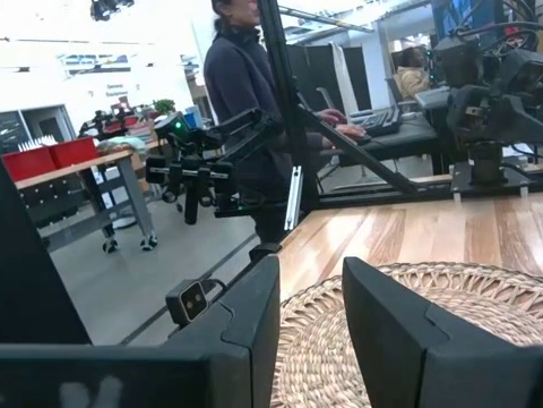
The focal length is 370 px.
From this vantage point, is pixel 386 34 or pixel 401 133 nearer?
pixel 401 133

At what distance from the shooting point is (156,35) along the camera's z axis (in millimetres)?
4876

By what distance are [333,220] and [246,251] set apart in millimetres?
2315

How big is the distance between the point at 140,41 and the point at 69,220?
8.548 feet

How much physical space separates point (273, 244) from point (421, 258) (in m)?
0.272

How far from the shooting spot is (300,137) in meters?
0.799

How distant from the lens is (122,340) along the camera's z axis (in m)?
2.131

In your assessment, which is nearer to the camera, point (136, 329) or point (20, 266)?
point (20, 266)

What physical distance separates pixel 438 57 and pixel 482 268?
321 mm

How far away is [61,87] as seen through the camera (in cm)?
463.2

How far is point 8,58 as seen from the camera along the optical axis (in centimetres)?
434.1

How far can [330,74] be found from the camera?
12.542 ft

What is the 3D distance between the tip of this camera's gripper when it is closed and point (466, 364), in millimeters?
62

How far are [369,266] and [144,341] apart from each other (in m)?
2.227

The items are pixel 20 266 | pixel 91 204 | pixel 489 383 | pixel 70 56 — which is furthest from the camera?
pixel 70 56

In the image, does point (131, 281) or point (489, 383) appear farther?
point (131, 281)

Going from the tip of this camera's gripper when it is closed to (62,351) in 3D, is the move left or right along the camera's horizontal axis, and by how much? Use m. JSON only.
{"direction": "left", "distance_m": 0.033}

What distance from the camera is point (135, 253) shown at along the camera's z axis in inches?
143.56

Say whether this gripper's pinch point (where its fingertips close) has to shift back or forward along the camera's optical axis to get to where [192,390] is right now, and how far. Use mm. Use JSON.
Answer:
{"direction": "back", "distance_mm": 72}

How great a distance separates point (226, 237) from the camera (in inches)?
137.63

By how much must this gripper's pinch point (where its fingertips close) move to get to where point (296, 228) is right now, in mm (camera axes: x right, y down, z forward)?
(42, 32, 662)

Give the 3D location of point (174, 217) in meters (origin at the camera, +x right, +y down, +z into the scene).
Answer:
(-1.220, 0.165, 4.674)

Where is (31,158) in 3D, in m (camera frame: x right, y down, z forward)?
(-1.965, -0.375, 3.016)

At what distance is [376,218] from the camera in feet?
2.327

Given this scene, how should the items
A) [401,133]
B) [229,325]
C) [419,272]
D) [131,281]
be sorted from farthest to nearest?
[131,281] → [401,133] → [419,272] → [229,325]

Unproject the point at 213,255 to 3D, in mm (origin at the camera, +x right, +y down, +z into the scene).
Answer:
(-489, 433, 3110)

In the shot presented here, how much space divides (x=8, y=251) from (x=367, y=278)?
83.4 centimetres
